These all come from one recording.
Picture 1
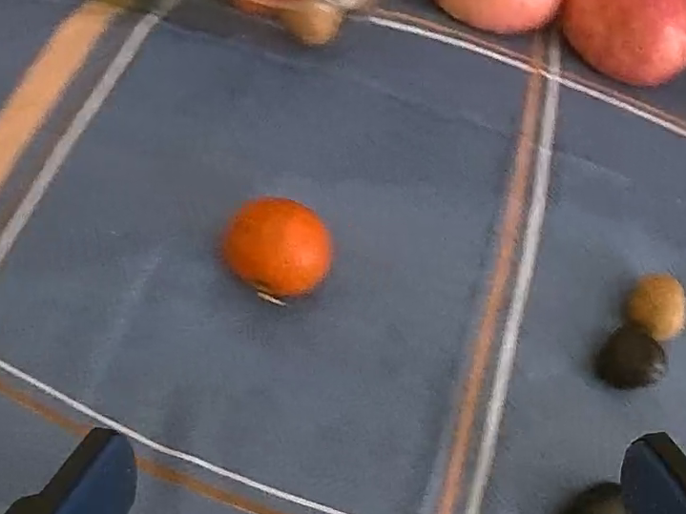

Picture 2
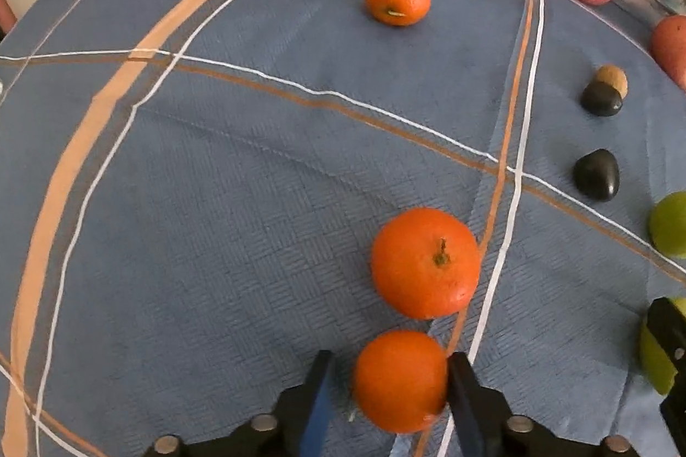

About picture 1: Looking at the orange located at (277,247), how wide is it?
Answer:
38 mm
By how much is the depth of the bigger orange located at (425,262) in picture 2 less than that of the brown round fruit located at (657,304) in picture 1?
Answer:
104 mm
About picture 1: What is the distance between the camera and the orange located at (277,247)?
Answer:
189 mm
